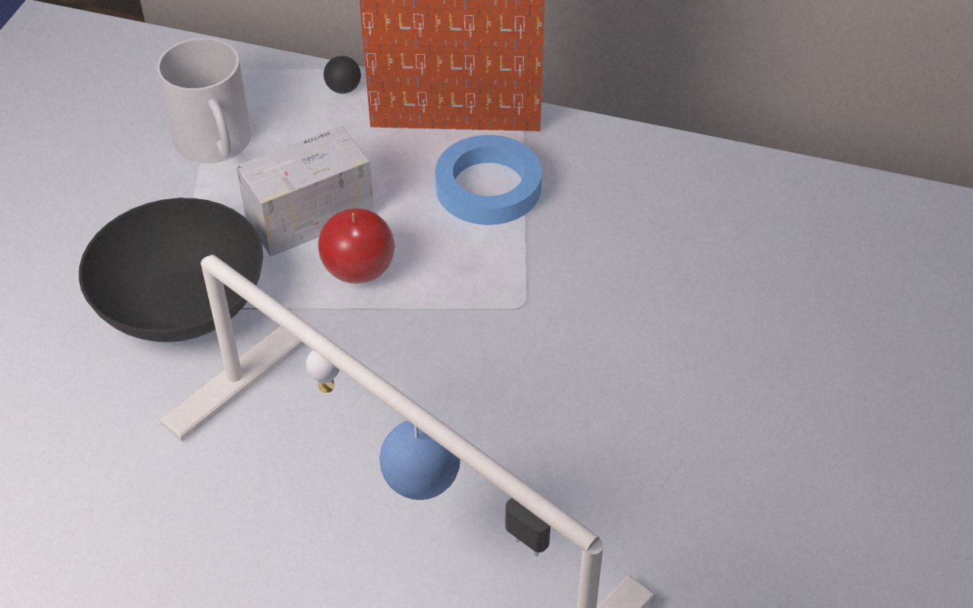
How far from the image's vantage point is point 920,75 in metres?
1.773

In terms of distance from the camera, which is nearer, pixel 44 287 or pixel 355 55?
pixel 44 287

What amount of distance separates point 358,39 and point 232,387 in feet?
2.647

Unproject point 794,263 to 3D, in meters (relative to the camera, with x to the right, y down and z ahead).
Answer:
(0.317, -0.042, 1.463)

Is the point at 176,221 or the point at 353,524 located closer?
the point at 353,524

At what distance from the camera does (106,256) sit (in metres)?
1.419

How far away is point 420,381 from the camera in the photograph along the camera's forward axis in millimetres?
1363

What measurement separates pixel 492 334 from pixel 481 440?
5.06 inches

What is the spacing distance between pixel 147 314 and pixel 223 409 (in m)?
0.145

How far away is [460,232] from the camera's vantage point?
1.491m

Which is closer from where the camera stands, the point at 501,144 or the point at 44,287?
the point at 44,287

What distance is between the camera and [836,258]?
4.812 ft

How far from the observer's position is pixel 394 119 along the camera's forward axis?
1.587 metres

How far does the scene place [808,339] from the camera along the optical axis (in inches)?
54.97

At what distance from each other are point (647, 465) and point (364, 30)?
550mm

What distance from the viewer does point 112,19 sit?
173.0 cm

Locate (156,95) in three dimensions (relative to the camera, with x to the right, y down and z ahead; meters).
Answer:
(-0.379, -0.240, 1.638)
